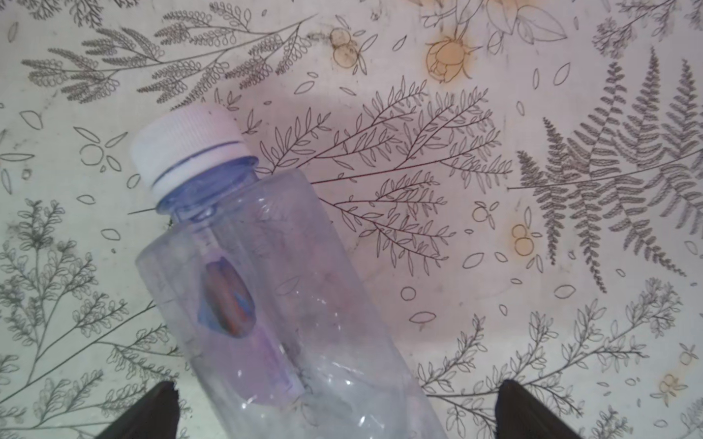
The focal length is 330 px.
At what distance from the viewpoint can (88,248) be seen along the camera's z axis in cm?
12.1

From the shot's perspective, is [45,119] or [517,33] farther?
[517,33]

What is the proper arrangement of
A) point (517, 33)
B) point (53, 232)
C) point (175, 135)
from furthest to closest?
point (517, 33), point (53, 232), point (175, 135)

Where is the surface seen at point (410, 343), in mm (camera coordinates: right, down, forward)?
(24, 49, 141)

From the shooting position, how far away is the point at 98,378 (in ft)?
0.40

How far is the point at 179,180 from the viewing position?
0.293 ft

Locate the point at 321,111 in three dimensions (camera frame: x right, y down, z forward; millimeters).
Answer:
(-13, -42, 137)

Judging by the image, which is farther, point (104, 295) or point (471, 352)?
point (471, 352)

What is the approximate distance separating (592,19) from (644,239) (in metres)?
0.10

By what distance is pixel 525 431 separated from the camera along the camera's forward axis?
0.276ft

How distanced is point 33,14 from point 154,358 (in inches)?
5.17

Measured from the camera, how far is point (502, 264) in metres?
0.15

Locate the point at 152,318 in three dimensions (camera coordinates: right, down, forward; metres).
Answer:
(-0.077, 0.035, 0.124)

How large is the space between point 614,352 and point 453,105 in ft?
0.42

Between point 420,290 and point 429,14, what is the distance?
11.3 centimetres

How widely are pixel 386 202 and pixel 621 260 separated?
0.373 feet

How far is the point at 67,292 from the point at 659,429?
0.26m

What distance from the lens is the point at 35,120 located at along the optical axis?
119mm

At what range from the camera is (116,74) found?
12.4cm

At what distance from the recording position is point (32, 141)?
0.12 m

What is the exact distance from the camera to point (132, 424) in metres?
0.07

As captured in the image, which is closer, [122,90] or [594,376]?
[122,90]

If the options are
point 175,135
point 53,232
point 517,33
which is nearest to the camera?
point 175,135
